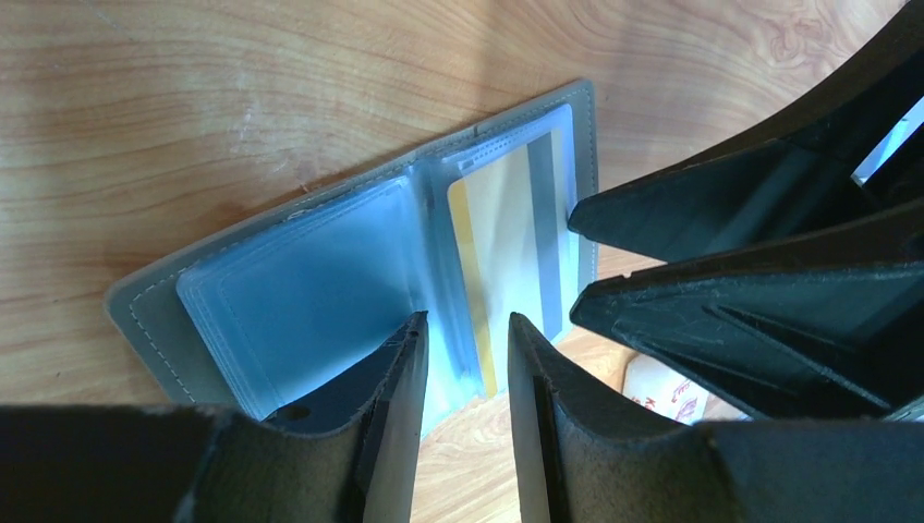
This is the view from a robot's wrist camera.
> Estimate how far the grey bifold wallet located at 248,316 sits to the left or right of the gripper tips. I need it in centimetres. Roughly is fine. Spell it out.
left five centimetres
